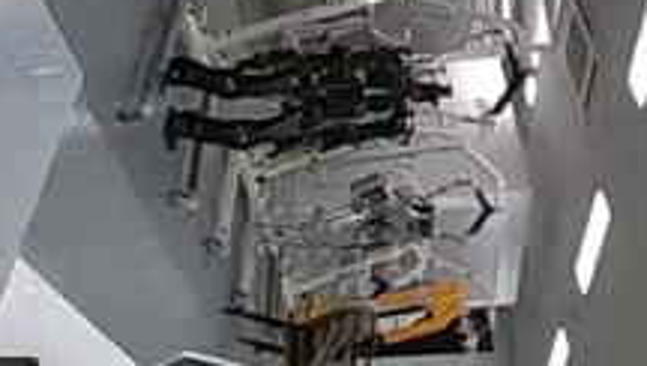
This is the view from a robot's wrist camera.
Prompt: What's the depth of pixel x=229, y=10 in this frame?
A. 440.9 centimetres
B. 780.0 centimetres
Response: A

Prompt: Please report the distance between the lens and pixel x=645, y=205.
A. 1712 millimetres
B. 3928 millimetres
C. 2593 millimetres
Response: B

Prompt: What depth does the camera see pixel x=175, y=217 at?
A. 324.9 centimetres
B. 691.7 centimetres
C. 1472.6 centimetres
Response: A

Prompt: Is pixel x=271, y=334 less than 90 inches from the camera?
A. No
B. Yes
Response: A

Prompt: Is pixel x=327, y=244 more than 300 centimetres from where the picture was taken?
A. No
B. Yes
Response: B

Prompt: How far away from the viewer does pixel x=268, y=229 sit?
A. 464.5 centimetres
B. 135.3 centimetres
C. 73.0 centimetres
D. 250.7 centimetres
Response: A

